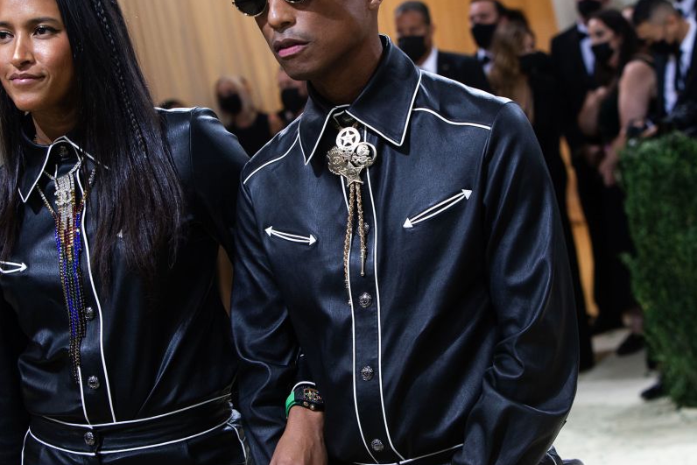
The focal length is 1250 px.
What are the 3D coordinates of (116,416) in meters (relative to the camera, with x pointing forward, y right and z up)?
(2.36, -0.44, -0.35)

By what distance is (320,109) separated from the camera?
2.12m

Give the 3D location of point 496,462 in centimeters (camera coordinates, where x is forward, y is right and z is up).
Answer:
(188, 22, -35)

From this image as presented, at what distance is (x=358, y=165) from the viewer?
2033 millimetres

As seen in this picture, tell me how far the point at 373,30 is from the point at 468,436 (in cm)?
69

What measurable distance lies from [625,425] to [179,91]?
449 centimetres

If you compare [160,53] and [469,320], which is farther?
[160,53]

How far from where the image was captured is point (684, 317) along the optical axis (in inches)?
236

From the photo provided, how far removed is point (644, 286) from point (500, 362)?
4.30 metres

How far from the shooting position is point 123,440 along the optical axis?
236cm

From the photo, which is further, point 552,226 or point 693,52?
point 693,52

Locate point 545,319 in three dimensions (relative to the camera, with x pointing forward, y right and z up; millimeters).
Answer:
(1919, 300, -132)

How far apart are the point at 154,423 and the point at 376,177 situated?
70 centimetres

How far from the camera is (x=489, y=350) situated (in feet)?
6.49

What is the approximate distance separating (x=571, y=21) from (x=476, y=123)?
731 centimetres

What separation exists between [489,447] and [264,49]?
7537mm

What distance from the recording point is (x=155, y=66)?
9.09 meters

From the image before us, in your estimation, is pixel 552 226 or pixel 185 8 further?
pixel 185 8

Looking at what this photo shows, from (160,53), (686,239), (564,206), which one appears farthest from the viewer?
(160,53)

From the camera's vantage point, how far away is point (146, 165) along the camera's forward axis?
2.42m

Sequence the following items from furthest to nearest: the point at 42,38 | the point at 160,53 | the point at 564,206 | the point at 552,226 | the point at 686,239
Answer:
the point at 160,53 → the point at 564,206 → the point at 686,239 → the point at 42,38 → the point at 552,226

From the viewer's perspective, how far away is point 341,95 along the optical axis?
6.92 feet

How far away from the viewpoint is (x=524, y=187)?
1952mm
